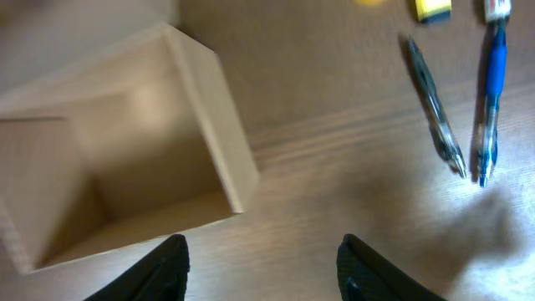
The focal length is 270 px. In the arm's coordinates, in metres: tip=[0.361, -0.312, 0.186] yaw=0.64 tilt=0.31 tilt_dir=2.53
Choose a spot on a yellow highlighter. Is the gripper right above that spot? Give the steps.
Yellow highlighter: pixel (437, 15)
Spot straight below the gripper: (286, 154)
Gap right in the picture ≈ 0.132 m
Gap up in the picture ≈ 0.131 m
Picture right, in the arm's axes = (cos(yaw), sin(yaw)) = (cos(0.64), sin(0.64)) = (0.802, 0.597)
Picture up, in the arm's axes = (-sin(yaw), cos(yaw)) = (-0.597, 0.802)
Move = gap right × picture right + gap up × picture up = 0.132 × (0.802, 0.597) + 0.131 × (-0.597, 0.802) = (0.028, 0.184) m
Target = tip + move = (0.361, -0.312) + (0.028, 0.184) = (0.389, -0.128) m
Length of the move = √(0.028² + 0.184²) = 0.186 m
Lined up (within 0.02 m)? 0.186 ≥ 0.02, so no
